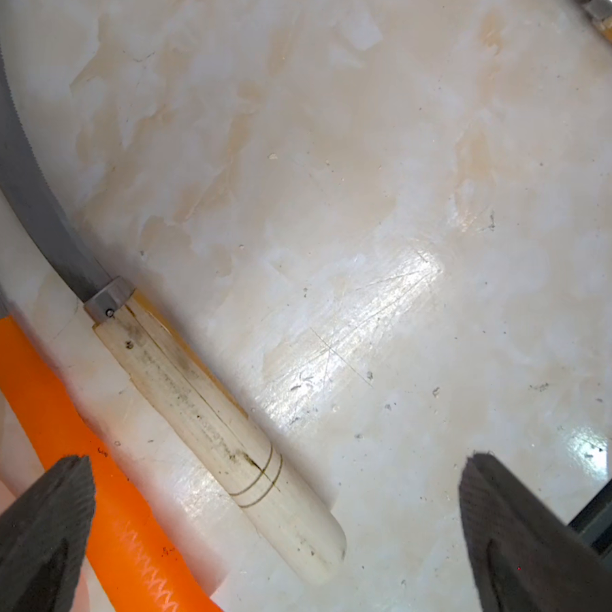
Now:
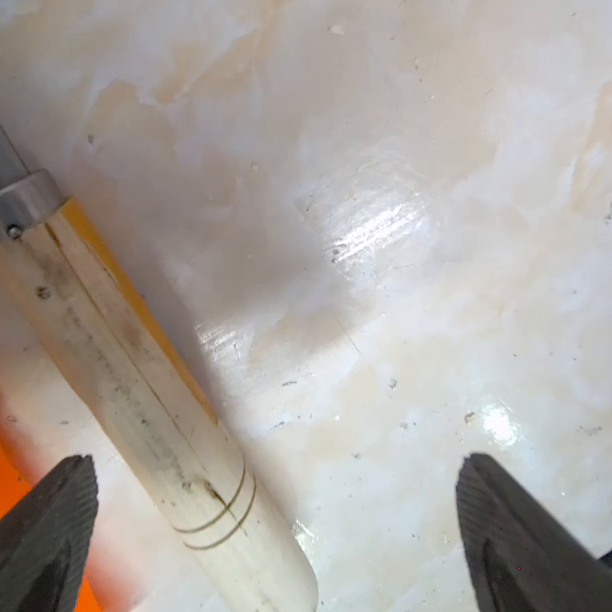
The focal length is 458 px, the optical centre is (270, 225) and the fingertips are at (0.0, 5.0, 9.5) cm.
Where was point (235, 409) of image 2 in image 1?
[261, 413]
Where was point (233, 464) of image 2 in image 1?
[262, 442]
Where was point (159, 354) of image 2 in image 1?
[202, 374]
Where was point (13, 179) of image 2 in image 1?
[104, 284]
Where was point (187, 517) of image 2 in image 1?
[237, 481]
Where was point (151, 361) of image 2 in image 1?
[197, 378]
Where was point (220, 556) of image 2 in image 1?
[263, 508]
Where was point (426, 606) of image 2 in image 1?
[451, 562]
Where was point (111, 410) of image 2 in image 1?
[177, 412]
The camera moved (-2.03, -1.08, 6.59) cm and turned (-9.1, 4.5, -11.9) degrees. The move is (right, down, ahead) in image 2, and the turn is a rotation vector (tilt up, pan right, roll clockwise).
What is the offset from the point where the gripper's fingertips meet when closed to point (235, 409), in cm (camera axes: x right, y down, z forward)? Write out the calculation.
Same point in image 1: (261, 413)
Lens distortion: small
Corrected for the turn = (261, 413) rotated by (9.1, -4.5, 11.9) degrees = (197, 325)
Shift in y = 325 - 409 = -84 px
Pixels from centre = 325 - 225 = 100 px
Depth = (focal length × move down - pixels from centre × move ahead) / shift = (458 × (-1.08) - 100 × 6.59) / (-84) = (-494.64 - 659) / (-84) = -1153.64 / (-84) = 13.7 cm
Right of the camera ≈ -1.1 cm
Down from the camera ≈ 5.2 cm
From the fingertips = (right, down, depth) - fingertips = (-1.1, 5.2, 13.7) - (0.0, 5.0, 9.5) = (-1.1, 0.2, 4.2) cm
Between the fingers? no
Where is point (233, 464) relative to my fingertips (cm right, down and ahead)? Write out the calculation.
Same point in image 1: (262, 442)
Lens distortion: small
Corrected for the turn = (262, 442) rotated by (9.1, -4.5, 11.9) degrees = (192, 351)
Shift in y = 351 - 464 = -113 px
Pixels from centre = 351 - 225 = 126 px
Depth = (focal length × move down - pixels from centre × move ahead) / shift = (458 × (-1.08) - 126 × 6.59) / (-113) = (-494.64 - 830.34) / (-113) = -1324.98 / (-113) = 11.7 cm
Right of the camera ≈ -0.9 cm
Down from the camera ≈ 5.7 cm
From the fingertips = (right, down, depth) - fingertips = (-0.9, 5.7, 11.7) - (0.0, 5.0, 9.5) = (-0.9, 0.7, 2.2) cm
Between the fingers? no
